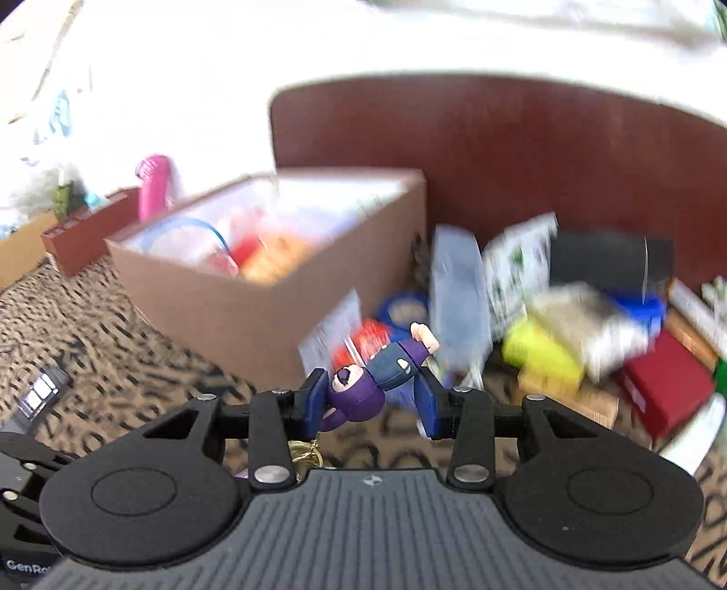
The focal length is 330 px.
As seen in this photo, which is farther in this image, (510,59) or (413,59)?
(413,59)

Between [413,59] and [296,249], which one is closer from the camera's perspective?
[296,249]

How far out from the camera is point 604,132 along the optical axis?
261 mm

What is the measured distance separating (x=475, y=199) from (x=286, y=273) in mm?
257

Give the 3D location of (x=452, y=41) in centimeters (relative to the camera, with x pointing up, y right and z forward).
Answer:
(28.5, 9.0, 29.9)

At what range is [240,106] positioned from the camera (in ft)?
1.507

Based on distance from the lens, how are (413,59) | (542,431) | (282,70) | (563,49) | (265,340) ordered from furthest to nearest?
(282,70) > (413,59) > (563,49) > (265,340) > (542,431)

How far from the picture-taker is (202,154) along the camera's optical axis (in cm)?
54.6

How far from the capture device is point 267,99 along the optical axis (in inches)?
17.08

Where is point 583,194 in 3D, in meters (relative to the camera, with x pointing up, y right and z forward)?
(0.108, 0.226, 0.305)

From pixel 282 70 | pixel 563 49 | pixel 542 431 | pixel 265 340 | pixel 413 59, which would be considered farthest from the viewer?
pixel 282 70

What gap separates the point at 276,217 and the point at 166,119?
19.52 inches

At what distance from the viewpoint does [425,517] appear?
0.149 feet

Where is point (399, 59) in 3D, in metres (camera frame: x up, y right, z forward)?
(0.280, 0.031, 0.336)

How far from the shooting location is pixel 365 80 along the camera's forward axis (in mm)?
351

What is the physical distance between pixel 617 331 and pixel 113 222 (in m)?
0.900

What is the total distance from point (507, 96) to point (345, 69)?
0.684ft

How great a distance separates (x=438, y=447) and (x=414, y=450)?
0.017 m

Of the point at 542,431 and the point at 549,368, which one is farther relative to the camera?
the point at 549,368

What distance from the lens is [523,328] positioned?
0.796ft

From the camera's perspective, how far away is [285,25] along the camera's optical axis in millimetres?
357

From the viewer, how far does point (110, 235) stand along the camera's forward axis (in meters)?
0.609

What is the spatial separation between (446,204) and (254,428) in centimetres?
36.3
